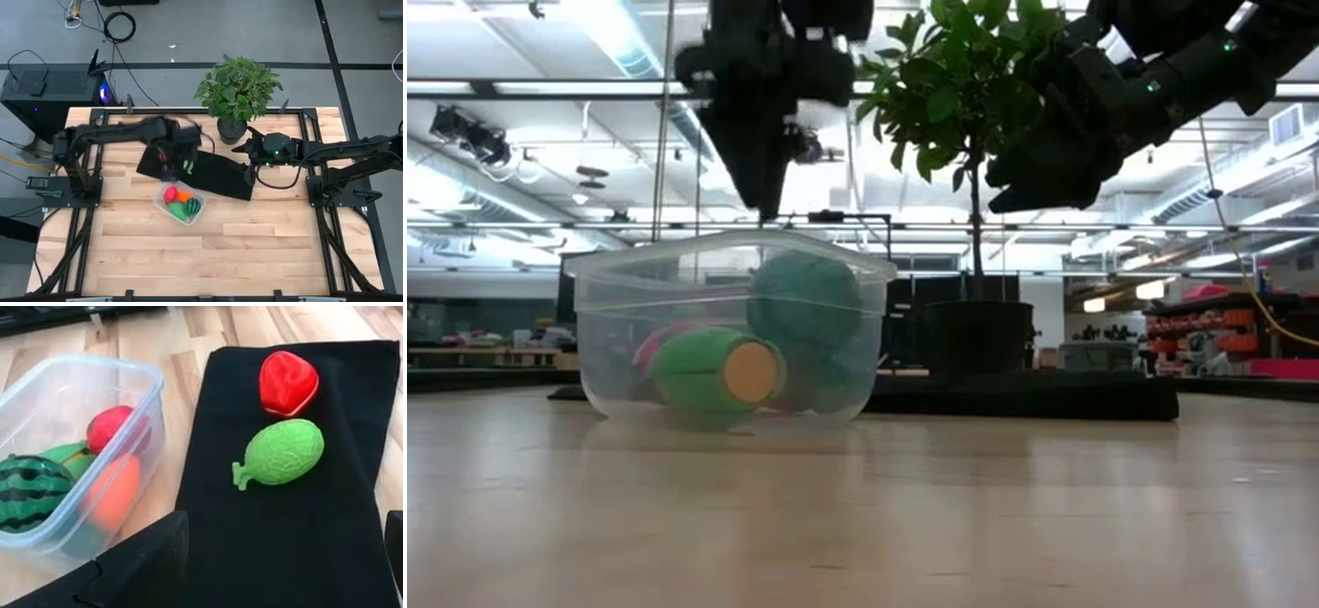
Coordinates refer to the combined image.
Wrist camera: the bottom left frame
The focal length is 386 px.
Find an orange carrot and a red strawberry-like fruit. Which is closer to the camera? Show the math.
Orange carrot: pixel (118, 492), depth ≈ 28.9 cm
Red strawberry-like fruit: pixel (287, 379), depth ≈ 35.9 cm
Compare the depths: 28.9 < 35.9
Answer: orange carrot
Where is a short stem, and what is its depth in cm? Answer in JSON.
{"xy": [244, 475], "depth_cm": 31.8}
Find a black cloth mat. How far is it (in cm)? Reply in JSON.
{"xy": [284, 540], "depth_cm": 28.8}
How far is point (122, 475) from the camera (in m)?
0.288
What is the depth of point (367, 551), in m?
0.272
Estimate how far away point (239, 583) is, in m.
0.268
